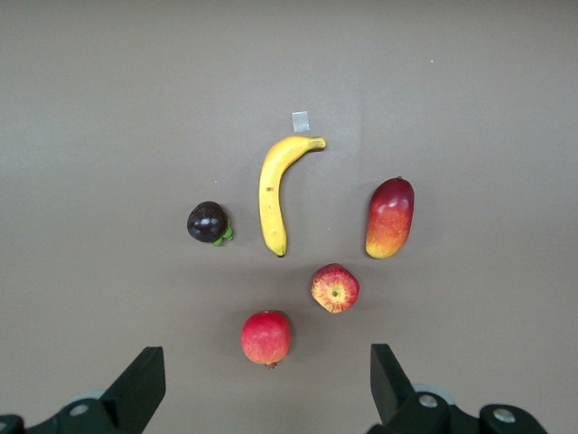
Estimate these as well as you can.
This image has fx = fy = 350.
forward gap from the fingertips along the tool axis to the apple: 0.334 metres
the apple left-right offset from the jaws: Right: 0.071 metres
forward distance from the jaw tips along the tool axis to the banana: 0.362 metres
Aim at the banana image vertical direction: Up
